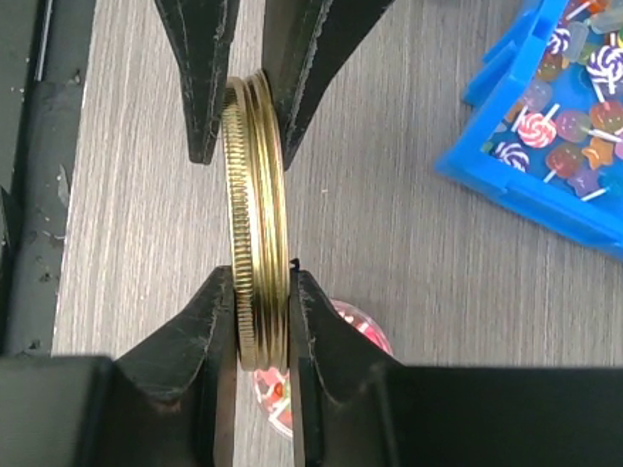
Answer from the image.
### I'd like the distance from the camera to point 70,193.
39.0 cm

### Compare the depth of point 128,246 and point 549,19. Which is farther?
Point 128,246

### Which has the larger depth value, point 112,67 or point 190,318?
Point 112,67

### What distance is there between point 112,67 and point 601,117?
33.8 cm

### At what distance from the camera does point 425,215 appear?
38.5 cm

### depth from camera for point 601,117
38.5 cm

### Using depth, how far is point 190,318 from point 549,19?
25.8 cm

